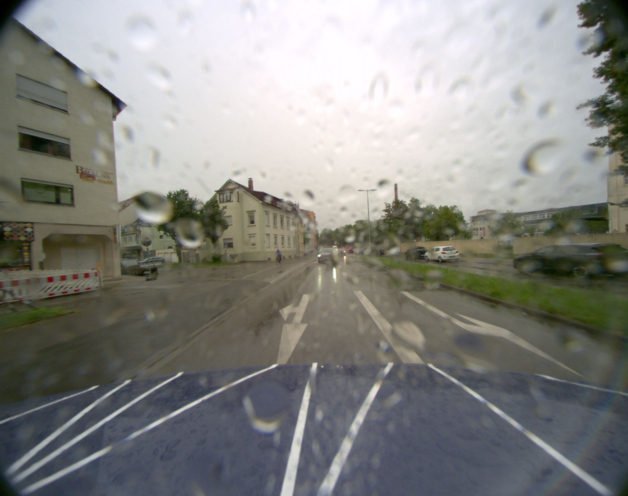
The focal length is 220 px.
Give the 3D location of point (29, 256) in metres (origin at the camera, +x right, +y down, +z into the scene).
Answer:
(-15.47, 0.48, 12.29)

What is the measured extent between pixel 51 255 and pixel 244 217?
22.2 metres

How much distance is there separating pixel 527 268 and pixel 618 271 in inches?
127

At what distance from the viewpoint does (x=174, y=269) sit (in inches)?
1019

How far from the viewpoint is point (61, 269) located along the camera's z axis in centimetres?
1426

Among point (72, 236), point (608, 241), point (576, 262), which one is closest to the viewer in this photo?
point (576, 262)

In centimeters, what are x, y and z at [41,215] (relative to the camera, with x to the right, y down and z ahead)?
(-1515, -183, 1260)

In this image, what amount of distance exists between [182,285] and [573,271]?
60.6 feet

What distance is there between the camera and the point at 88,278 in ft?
36.9

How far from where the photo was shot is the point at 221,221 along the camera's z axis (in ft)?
91.4

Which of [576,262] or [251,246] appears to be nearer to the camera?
[576,262]

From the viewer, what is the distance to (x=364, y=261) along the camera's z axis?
24897mm

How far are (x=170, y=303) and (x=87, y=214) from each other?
12.3 meters

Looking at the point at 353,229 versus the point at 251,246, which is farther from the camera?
the point at 353,229

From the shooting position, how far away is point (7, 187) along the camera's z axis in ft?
38.4

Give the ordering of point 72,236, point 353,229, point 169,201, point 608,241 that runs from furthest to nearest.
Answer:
point 353,229
point 169,201
point 608,241
point 72,236

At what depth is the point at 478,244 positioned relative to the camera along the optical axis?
89.9 ft

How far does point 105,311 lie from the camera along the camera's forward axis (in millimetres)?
6706

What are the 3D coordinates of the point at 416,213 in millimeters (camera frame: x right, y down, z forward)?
(25697, -8635, 55807)

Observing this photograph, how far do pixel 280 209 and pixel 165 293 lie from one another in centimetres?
3061

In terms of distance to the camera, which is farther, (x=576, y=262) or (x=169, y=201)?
(x=169, y=201)

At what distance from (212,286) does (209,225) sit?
63.7 ft

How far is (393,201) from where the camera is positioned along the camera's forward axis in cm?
5383
